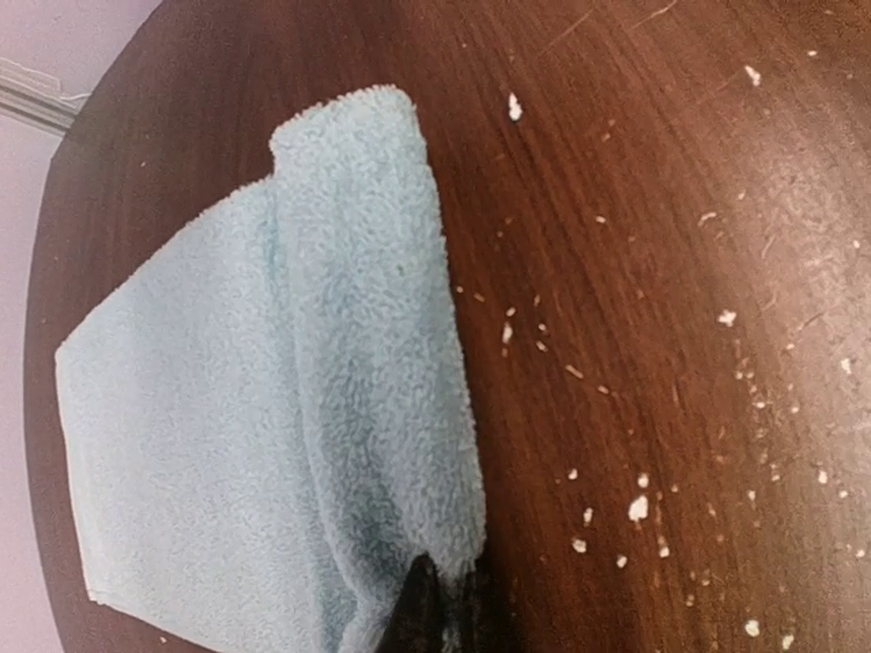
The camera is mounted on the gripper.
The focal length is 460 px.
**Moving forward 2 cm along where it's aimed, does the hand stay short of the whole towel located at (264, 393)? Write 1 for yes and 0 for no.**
1

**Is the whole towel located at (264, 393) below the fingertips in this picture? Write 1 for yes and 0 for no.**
0.

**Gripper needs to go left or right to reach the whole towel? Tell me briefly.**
From what I can see, left.

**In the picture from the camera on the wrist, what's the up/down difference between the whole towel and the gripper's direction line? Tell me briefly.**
Jog 2.1 cm up.

